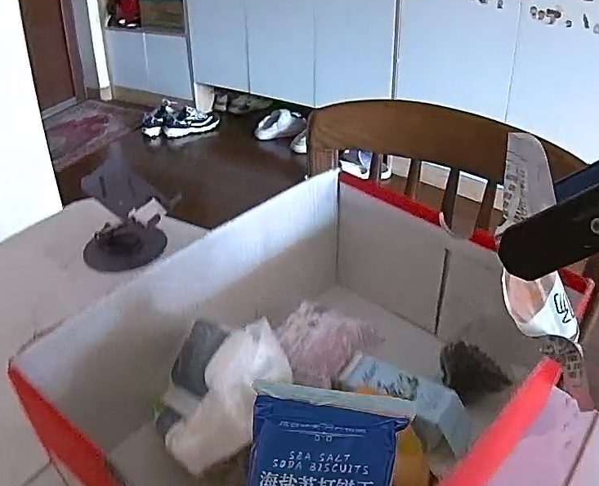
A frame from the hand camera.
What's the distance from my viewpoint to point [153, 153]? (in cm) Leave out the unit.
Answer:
253
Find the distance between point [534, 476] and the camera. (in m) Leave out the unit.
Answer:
0.36
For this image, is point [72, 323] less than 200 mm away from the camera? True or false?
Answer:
false
